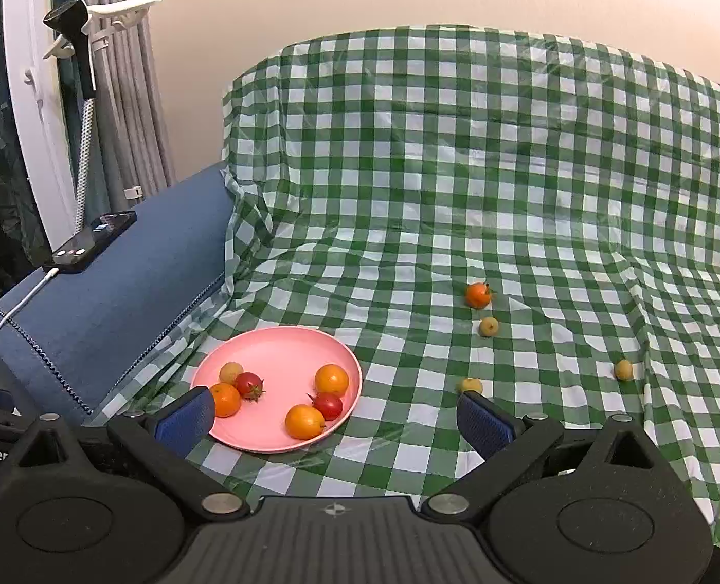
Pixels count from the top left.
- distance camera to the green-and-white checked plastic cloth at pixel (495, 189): 67.7 centimetres
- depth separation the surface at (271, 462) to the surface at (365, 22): 37.6 centimetres
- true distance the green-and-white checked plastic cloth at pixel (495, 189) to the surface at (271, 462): 59.7 centimetres
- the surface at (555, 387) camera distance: 41.5 centimetres
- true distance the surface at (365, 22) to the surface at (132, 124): 68.7 centimetres
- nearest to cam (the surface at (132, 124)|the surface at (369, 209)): the surface at (369, 209)
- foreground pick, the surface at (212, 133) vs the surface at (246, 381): the surface at (246, 381)
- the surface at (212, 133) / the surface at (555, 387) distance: 101.1 centimetres
